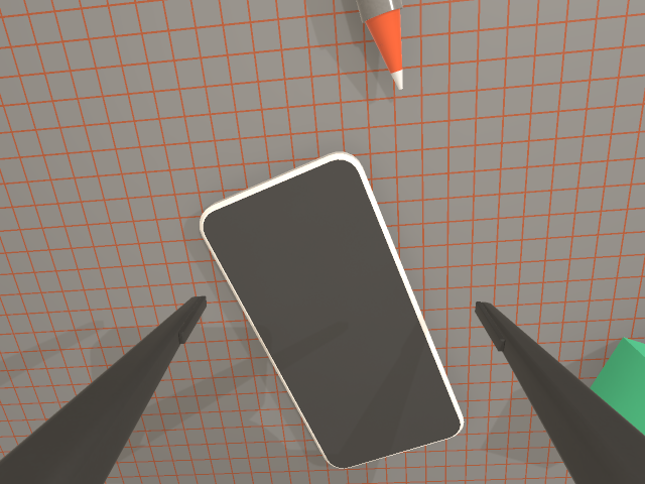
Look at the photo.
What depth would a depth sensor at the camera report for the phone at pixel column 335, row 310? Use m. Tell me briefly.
Somewhere near 0.195 m.
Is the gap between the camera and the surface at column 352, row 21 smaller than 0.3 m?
yes
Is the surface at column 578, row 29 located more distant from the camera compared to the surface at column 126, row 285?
no
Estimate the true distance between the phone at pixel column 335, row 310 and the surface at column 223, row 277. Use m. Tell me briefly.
Straight line: 0.052 m.
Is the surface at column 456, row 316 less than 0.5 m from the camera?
yes
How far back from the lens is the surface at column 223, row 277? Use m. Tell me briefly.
Its depth is about 0.201 m.
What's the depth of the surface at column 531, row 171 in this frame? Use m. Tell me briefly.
Looks like 0.179 m.
